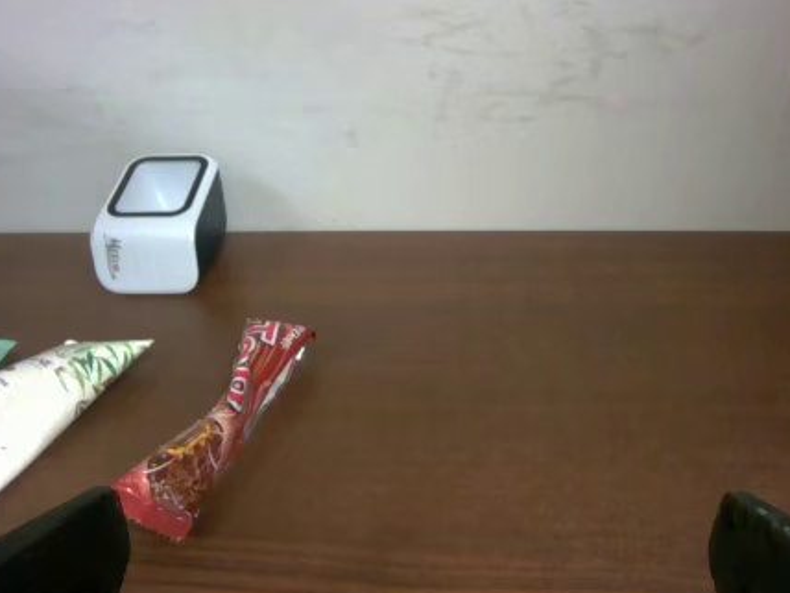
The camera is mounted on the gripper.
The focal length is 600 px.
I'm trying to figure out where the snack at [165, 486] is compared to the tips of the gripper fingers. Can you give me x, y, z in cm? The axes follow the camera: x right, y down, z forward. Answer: (-12.8, 6.0, 21.0)
